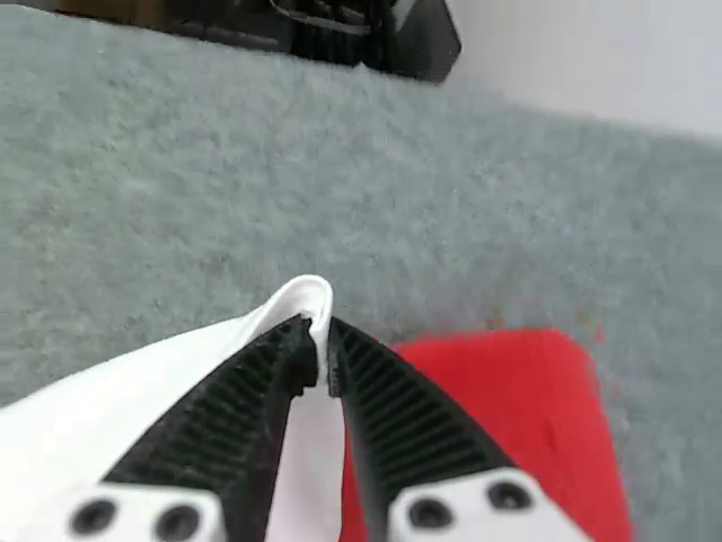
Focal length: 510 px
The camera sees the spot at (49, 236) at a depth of 21.4 cm.
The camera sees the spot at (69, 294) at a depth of 20.4 cm.
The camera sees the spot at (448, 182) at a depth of 28.9 cm.
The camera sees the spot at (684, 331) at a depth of 27.8 cm.
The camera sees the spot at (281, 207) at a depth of 25.1 cm.
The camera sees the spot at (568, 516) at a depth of 18.3 cm.
